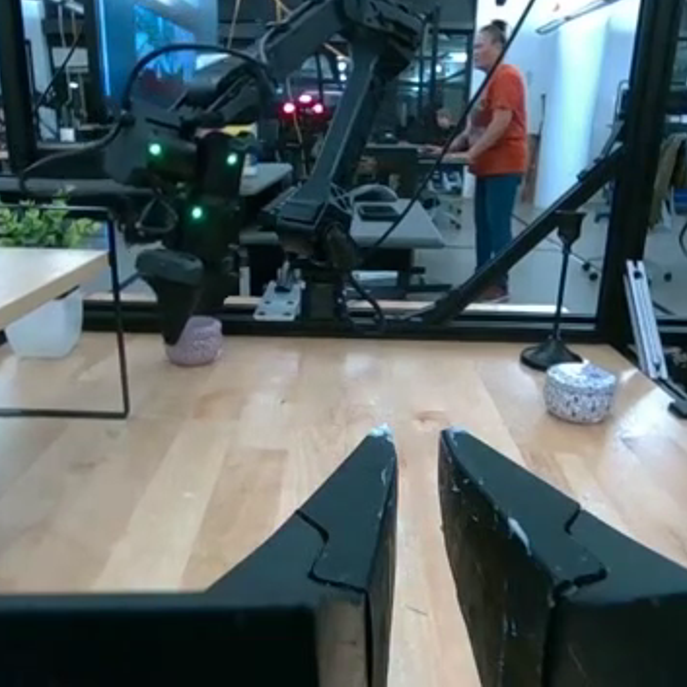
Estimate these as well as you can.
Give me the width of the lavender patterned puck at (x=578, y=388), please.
0.058 metres

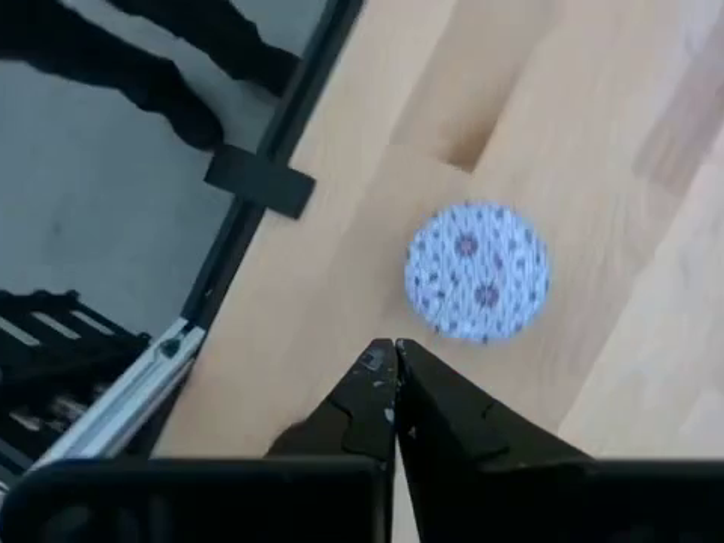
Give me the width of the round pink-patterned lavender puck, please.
0.060 metres

